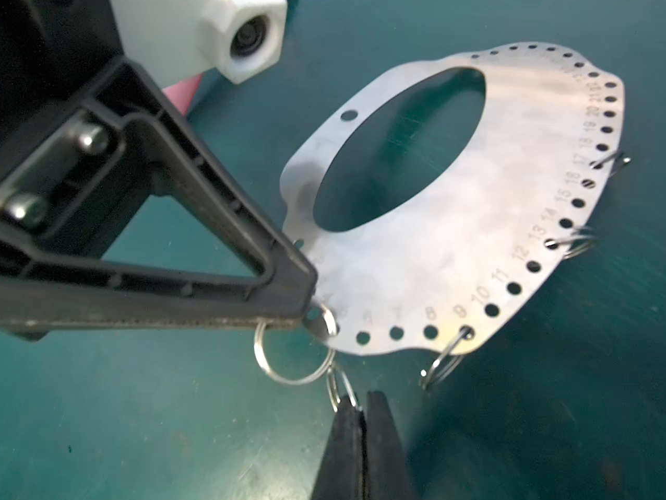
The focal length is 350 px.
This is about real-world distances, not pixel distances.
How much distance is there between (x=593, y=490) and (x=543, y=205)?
0.298 feet

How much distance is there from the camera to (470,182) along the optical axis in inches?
6.02

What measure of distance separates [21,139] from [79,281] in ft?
0.107

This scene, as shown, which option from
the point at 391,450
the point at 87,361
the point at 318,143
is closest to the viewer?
the point at 391,450

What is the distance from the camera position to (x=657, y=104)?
0.442ft

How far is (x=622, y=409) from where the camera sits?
116 millimetres

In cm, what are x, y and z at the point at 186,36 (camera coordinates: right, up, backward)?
(-5.0, 6.9, -11.8)

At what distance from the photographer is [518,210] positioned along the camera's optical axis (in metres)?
0.139

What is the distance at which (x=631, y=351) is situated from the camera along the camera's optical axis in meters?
0.119

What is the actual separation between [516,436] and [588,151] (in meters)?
0.108

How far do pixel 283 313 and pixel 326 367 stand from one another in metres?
0.061

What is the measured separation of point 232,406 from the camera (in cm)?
18.3

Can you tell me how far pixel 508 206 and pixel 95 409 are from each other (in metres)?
0.245

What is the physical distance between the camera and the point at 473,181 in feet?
0.500

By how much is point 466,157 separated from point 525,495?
0.404ft

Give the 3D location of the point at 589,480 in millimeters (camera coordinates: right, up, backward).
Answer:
(83, -69, -115)

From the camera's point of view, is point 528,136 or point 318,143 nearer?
point 528,136

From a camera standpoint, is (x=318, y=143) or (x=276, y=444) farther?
(x=318, y=143)

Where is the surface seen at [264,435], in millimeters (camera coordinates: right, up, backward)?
(-30, -77, -171)

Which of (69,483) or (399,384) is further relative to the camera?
(69,483)

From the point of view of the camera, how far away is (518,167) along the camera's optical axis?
14.5cm

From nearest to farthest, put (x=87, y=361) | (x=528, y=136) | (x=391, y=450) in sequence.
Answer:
(x=391, y=450), (x=528, y=136), (x=87, y=361)

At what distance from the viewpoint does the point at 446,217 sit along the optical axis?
0.497ft
